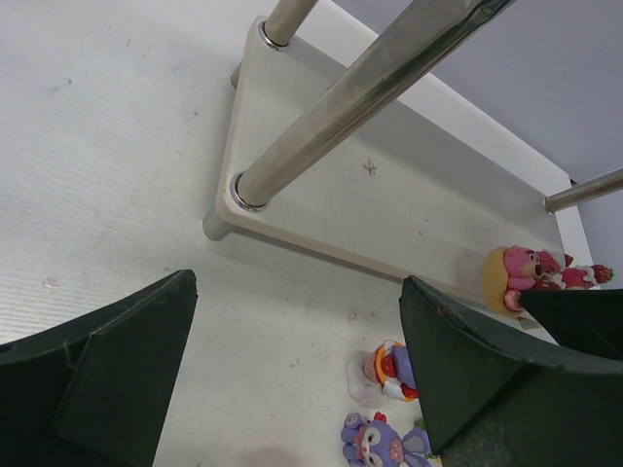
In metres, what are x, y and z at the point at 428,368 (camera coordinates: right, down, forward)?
(0.035, 0.038, 0.112)

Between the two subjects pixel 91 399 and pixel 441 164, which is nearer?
pixel 91 399

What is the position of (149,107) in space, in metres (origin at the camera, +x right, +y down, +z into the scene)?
(-0.132, -0.107, 0.312)

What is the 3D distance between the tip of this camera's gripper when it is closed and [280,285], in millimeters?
182

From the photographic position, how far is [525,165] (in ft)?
2.36

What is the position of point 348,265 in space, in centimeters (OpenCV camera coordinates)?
(3.9, 2.7, 38.1)

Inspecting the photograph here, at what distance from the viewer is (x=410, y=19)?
13.8 centimetres

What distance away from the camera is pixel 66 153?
26.5 centimetres

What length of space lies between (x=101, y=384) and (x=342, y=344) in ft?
0.92

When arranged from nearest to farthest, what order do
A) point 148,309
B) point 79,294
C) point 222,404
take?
point 148,309 → point 79,294 → point 222,404

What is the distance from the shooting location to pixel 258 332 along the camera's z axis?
303 millimetres

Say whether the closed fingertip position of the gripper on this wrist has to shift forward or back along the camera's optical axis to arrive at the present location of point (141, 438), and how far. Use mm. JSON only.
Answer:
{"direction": "back", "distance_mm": 45}

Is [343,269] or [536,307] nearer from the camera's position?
[536,307]

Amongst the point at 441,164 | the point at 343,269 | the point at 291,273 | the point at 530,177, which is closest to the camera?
the point at 291,273

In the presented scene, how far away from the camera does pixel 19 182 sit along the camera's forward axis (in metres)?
0.24

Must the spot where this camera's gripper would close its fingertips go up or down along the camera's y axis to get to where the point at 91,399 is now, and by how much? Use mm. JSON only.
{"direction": "down", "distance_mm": 17}

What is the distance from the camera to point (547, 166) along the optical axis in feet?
2.57

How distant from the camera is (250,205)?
0.26 metres

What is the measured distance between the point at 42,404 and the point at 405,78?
15.0 cm

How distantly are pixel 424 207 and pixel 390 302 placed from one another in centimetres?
10.3

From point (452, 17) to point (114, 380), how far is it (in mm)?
149

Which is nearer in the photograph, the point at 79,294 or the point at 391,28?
the point at 391,28

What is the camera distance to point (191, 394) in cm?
26.0

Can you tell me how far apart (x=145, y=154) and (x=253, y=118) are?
91 millimetres

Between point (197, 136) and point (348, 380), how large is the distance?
0.25 meters

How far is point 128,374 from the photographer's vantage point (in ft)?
0.32

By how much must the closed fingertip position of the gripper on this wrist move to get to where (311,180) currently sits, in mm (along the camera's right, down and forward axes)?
(6, -62, 150)
